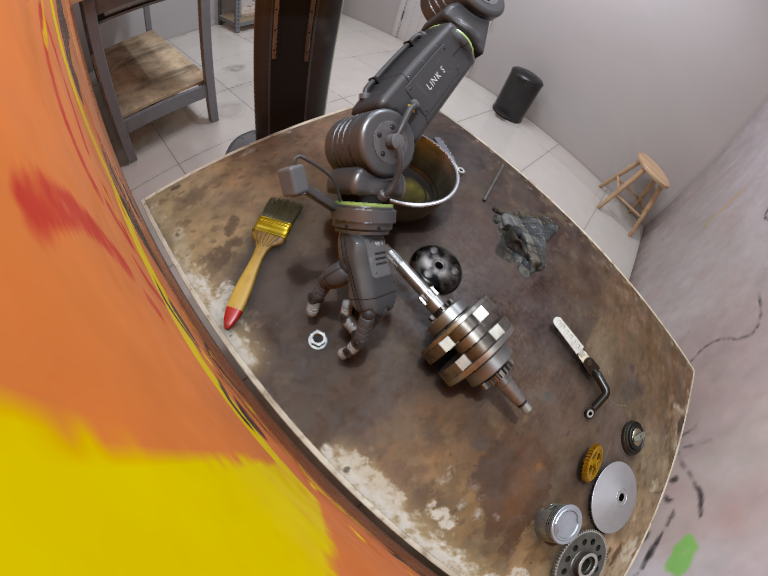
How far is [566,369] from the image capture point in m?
0.44

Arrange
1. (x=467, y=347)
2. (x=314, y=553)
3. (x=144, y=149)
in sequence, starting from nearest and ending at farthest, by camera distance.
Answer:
(x=314, y=553), (x=467, y=347), (x=144, y=149)

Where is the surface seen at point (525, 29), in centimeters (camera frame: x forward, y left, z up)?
(168.2, -101.2, 184.8)

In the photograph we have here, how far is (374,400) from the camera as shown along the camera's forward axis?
0.36 metres

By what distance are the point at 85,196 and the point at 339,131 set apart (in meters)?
0.24

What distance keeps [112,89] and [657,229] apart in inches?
118.63

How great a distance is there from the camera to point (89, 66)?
1.45m

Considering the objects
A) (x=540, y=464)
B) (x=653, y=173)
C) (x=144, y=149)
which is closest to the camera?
(x=540, y=464)

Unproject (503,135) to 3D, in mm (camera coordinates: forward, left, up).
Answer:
(1896, -783, 999)

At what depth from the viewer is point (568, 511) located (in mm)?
302

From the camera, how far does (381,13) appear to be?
2344mm

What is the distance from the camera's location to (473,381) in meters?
0.34

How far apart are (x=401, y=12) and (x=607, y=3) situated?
69.51 inches

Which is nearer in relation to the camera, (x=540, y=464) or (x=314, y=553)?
(x=314, y=553)

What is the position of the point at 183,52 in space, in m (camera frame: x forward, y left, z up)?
(1.743, 1.552, 1.823)

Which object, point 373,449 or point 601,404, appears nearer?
point 373,449

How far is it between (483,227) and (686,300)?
1026 mm

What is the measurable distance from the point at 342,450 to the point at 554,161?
2.25 meters

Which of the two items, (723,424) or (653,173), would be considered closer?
(723,424)

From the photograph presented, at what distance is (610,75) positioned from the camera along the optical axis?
58.33 inches

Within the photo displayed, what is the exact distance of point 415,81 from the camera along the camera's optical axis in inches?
11.22

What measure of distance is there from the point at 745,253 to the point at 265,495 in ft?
4.54

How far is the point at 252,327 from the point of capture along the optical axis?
37.1 cm
